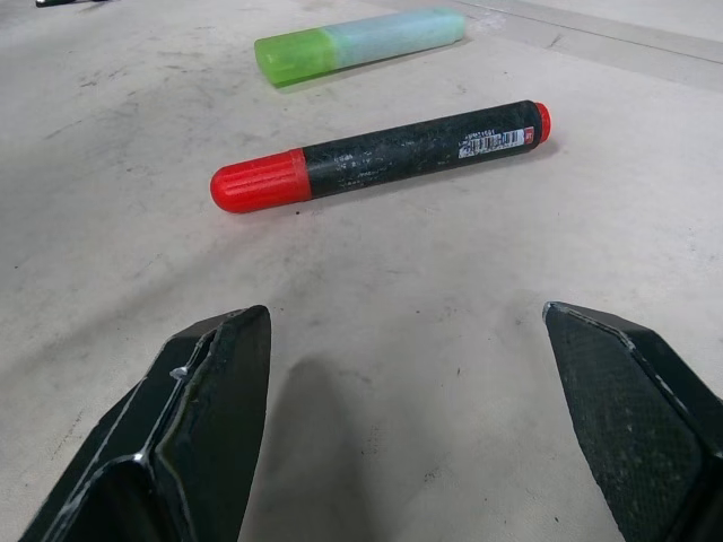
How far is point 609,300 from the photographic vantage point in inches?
4.70

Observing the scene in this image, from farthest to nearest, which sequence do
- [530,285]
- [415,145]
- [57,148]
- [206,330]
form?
1. [57,148]
2. [415,145]
3. [530,285]
4. [206,330]

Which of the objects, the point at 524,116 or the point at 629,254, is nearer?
the point at 629,254

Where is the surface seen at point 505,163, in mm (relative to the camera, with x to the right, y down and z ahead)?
(54, -39, 159)

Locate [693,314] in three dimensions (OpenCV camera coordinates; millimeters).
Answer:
(89, 11, 115)

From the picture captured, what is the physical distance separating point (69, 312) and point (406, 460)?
101 mm

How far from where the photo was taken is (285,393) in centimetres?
10.6

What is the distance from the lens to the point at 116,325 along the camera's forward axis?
120 mm

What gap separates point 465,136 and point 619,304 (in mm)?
73

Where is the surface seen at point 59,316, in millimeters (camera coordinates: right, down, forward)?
(-83, 13, 123)

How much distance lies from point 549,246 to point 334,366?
75mm

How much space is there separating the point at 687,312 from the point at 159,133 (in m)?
0.196

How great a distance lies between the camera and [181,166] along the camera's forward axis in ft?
0.552

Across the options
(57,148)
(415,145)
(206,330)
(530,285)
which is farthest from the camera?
(57,148)

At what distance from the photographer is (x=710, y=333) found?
111mm

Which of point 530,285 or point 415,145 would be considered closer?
point 530,285

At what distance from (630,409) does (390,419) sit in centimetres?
4.9

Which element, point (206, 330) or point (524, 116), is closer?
point (206, 330)

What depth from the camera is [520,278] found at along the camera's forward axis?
0.413ft

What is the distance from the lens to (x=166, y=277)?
0.132 metres

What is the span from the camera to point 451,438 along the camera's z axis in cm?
9.7

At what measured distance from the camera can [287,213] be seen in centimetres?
14.7

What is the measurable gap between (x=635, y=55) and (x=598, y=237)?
133mm
